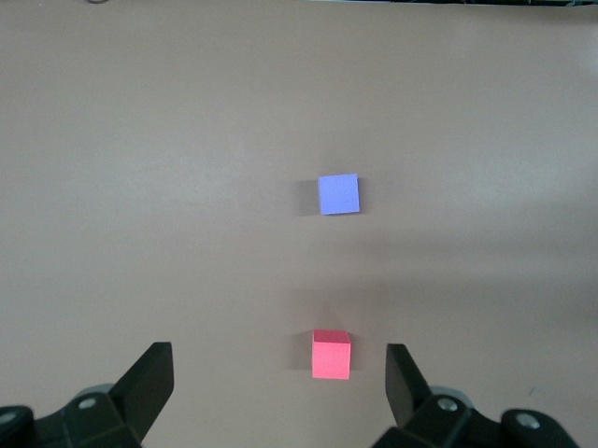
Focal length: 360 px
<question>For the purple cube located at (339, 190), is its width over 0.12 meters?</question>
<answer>No.</answer>
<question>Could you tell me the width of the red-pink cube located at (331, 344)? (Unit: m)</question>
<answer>0.062</answer>
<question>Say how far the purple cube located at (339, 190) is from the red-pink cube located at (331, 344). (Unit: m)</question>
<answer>0.253</answer>
